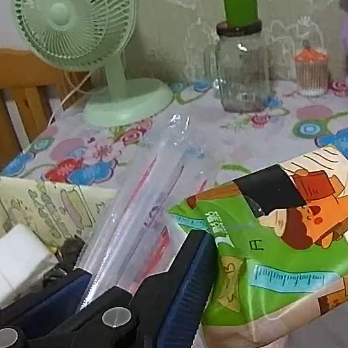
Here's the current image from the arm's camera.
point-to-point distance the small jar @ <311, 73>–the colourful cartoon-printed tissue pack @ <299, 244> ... 55.9 cm.
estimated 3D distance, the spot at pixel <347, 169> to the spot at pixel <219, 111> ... 52.8 cm.
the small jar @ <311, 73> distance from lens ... 60.9 cm.
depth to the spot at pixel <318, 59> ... 57.4 cm.
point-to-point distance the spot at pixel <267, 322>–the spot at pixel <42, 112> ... 91.7 cm.
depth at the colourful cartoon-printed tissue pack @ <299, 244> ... 11.6 cm.
